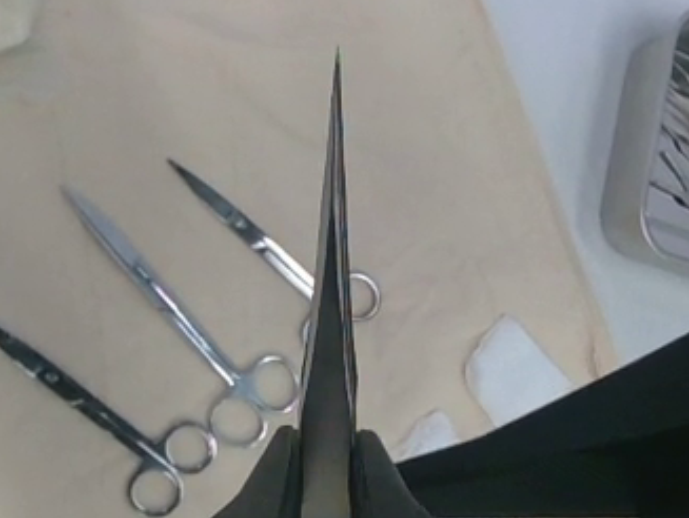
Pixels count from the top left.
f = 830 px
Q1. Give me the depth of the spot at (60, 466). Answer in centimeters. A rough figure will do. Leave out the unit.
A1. 39

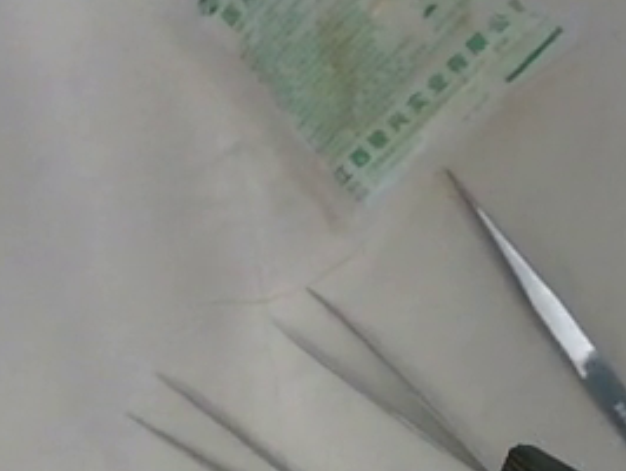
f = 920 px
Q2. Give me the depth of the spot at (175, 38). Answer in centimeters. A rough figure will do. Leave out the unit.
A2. 31

